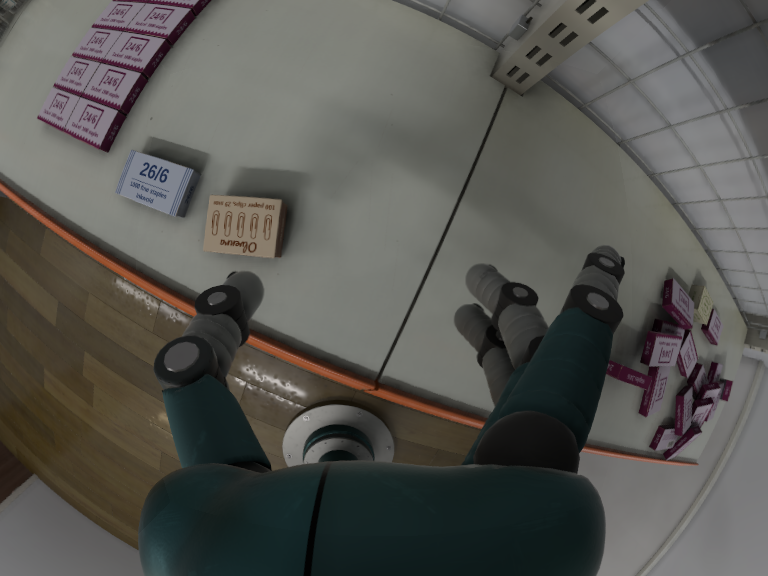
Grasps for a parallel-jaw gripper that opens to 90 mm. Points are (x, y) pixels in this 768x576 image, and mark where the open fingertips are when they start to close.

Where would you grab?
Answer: [[145, 220], [173, 148]]

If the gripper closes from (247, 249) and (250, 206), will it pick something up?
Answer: No

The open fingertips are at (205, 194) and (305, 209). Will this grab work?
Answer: Yes

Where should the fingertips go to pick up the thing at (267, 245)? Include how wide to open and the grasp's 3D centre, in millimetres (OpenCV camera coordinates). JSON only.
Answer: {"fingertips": [[244, 271], [255, 184]], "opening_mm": 59, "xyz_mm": [-90, -40, 195]}

